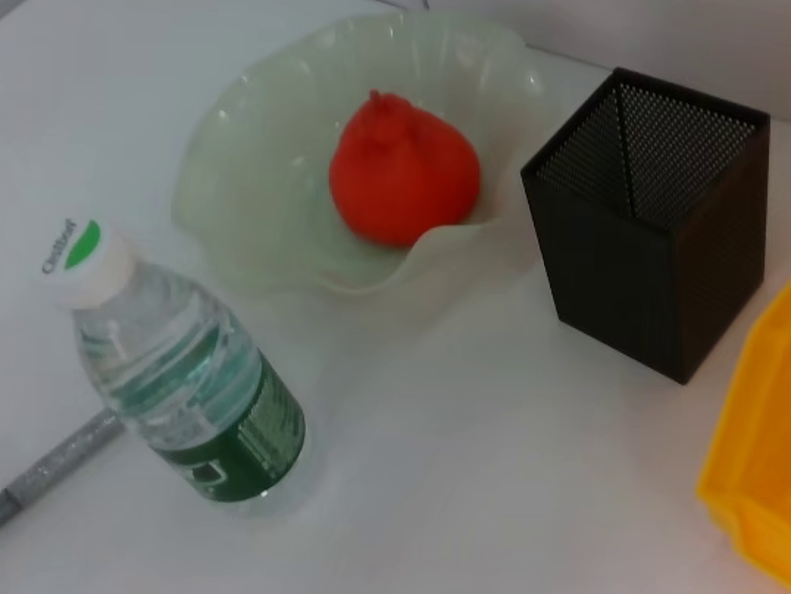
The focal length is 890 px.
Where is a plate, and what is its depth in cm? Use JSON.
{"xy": [230, 138], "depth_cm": 53.7}
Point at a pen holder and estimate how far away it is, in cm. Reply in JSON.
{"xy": [655, 234], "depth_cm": 33.0}
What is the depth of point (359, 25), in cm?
55.8
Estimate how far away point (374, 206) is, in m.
0.473
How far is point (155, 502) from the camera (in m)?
0.440
